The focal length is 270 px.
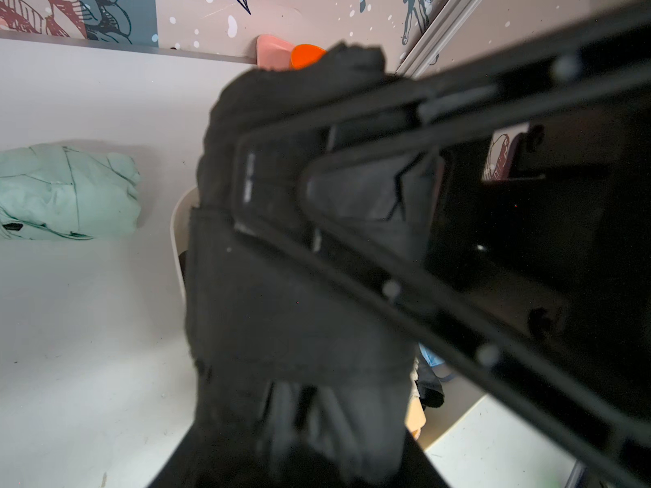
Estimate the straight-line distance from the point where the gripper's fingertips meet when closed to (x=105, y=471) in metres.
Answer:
0.201

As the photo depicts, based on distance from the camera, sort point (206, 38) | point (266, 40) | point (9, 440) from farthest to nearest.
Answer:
point (266, 40), point (206, 38), point (9, 440)

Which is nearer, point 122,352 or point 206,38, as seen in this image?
point 122,352

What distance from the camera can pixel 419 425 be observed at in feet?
0.766

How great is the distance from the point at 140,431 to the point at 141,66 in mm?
390

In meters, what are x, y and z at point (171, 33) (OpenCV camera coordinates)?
(-0.232, -0.297, 0.382)

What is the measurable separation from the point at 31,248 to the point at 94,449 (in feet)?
0.524

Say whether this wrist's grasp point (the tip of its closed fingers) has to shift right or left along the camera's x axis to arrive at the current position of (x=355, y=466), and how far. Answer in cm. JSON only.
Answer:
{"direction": "right", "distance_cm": 1.6}

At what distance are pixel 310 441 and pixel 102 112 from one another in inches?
14.86

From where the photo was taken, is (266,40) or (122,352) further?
(266,40)

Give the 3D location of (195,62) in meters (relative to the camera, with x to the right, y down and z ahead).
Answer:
(-0.192, -0.250, 0.378)

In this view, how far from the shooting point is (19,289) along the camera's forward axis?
0.192 metres

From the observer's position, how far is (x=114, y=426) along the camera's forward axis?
19.4cm

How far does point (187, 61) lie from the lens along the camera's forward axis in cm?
37.1

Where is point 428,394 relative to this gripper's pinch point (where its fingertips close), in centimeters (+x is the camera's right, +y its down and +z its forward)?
(10.3, 8.1, 17.1)

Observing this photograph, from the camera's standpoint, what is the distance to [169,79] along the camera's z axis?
1.124 feet

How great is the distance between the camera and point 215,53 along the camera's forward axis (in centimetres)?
43.7

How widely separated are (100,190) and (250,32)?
1.315ft

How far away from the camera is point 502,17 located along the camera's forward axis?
0.565m

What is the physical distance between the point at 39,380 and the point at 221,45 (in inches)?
18.91

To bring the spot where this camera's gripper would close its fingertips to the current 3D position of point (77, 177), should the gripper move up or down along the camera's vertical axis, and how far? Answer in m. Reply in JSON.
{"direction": "up", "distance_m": 0.094}

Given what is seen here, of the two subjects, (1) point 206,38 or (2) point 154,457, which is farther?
(1) point 206,38

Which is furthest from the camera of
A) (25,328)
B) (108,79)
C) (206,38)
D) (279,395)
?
(206,38)

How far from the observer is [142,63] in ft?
1.089

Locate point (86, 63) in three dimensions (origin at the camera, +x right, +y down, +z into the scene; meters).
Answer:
(-0.286, -0.202, 0.292)

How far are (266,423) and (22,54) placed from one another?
0.442 m

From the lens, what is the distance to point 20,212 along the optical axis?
168mm
